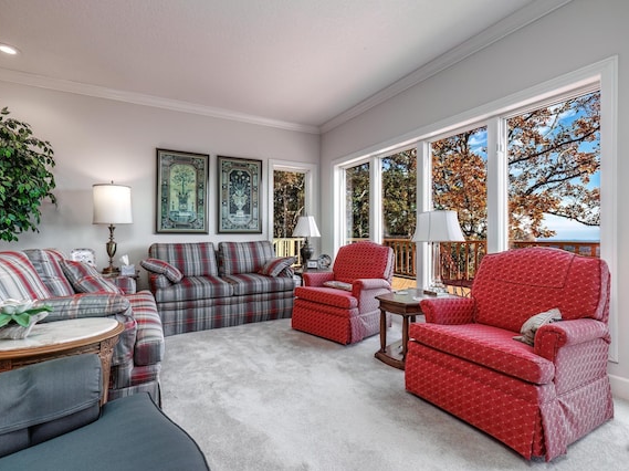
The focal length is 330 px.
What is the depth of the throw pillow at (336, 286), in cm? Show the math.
Edge pixels: (324, 282), (352, 288)
Real size ≈ 30.8 cm
Apparent size = √((352 − 324)² + (288 − 282)²) = 29 px
Distance = focal length × real size ÷ apparent size = 330 × 30.8 ÷ 29 = 350.5 cm
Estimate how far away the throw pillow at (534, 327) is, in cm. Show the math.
Edge pixels: (519, 341), (557, 308)
Real size ≈ 27.1 cm
Apparent size = √((557 − 519)² + (341 − 308)²) = 50 px
Distance = focal length × real size ÷ apparent size = 330 × 27.1 ÷ 50 = 178.9 cm
